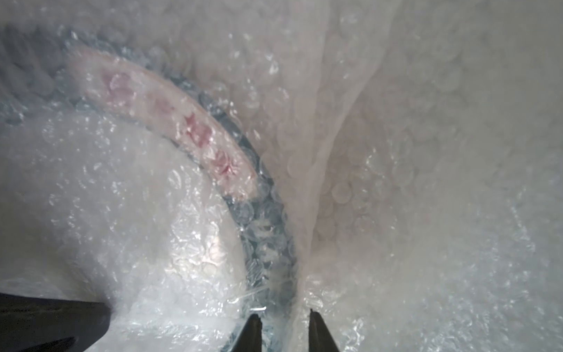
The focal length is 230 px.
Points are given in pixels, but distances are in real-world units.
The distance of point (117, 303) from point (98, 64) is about 0.11 m.
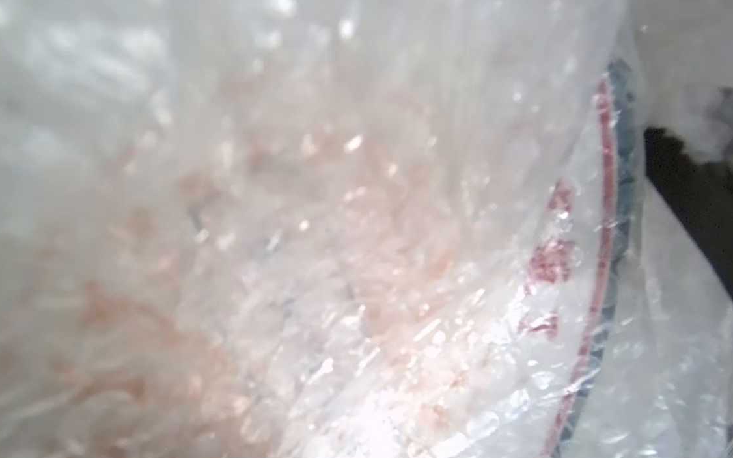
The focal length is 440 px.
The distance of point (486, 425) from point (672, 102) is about 0.09 m.
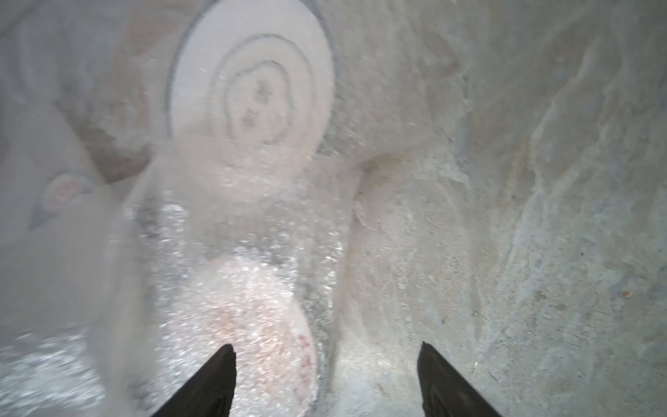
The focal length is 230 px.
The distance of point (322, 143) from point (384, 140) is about 0.05 m.
